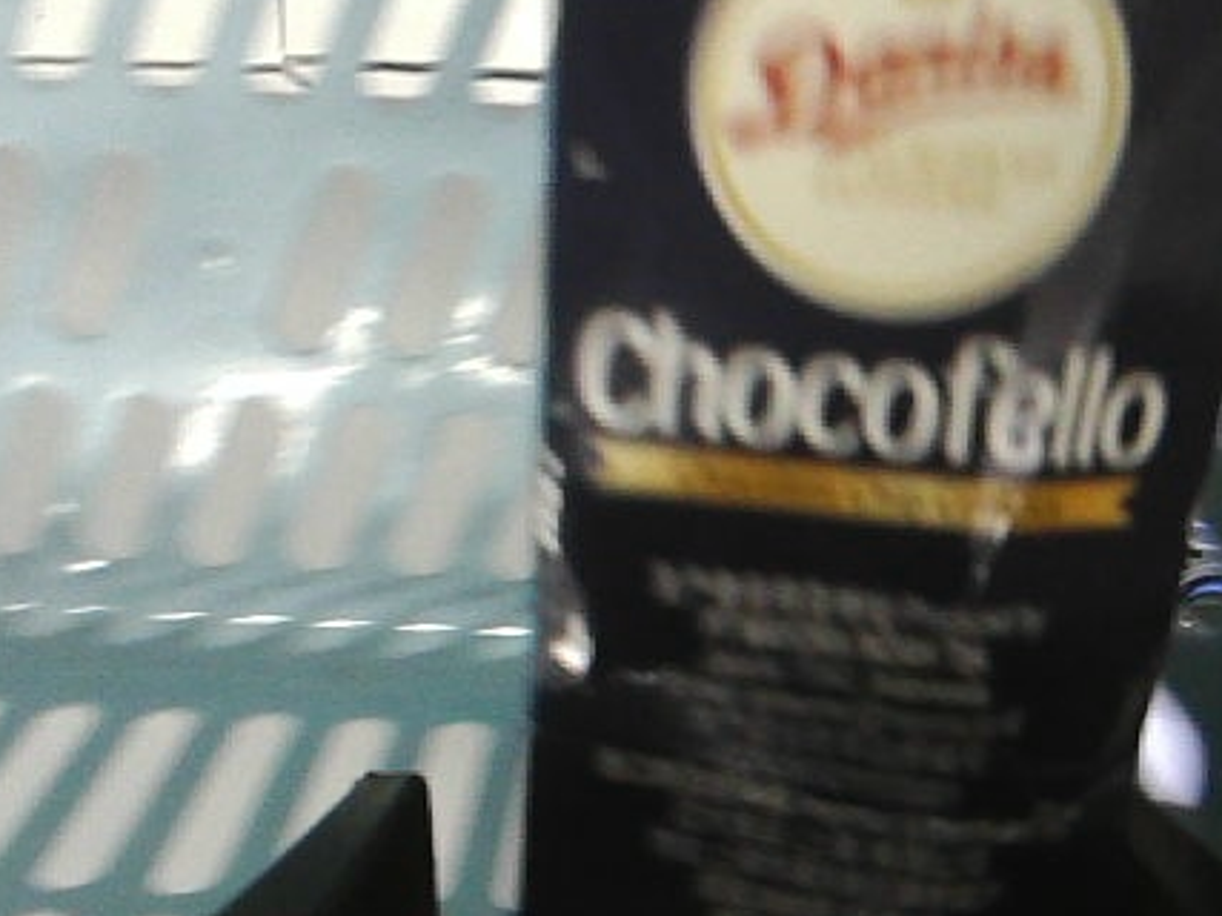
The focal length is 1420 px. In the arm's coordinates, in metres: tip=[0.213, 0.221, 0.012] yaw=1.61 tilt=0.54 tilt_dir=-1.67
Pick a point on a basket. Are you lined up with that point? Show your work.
Basket: at (170, 150)
Going straight down, the gripper lands at: (728, 871)
Offset right in the picture ≈ -0.134 m
Offset up in the picture ≈ 0.052 m
Picture right, in the arm's axes = (cos(yaw), sin(yaw)) = (cos(1.61), sin(1.61)) = (-0.039, 0.999)
Picture up, in the arm's axes = (-sin(yaw), cos(yaw)) = (-0.999, -0.039)
Move = offset right × picture right + offset up × picture up = -0.134 × (-0.039, 0.999) + 0.052 × (-0.999, -0.039) = (-0.047, -0.136) m
New position = tip + move = (0.213, 0.221) + (-0.047, -0.136) = (0.166, 0.085) m
Length of the move = √((-0.047)² + (-0.136)²) = 0.144 m
Lined up (within 0.02 m)? 0.144 ≥ 0.02, so no
